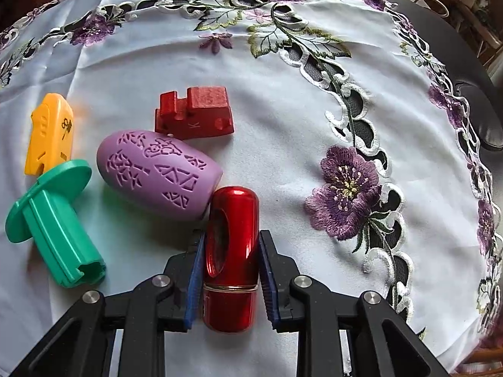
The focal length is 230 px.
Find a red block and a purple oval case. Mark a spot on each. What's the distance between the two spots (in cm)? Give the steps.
Red block: pixel (202, 113), depth ≈ 12.2 cm
Purple oval case: pixel (158, 172), depth ≈ 10.9 cm
Difference across the image ≈ 3.7 cm
Depth difference = 12.2 − 10.9 = 1.3 cm
Distance = √(difference across the image² + depth difference²) = √(3.7² + 1.3²) = 3.9 cm
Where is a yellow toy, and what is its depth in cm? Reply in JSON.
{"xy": [51, 141], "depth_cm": 11.7}
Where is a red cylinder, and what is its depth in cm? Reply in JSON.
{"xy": [233, 226], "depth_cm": 10.3}
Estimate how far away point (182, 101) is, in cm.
12.3
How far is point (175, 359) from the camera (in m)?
0.099
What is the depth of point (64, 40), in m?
0.180
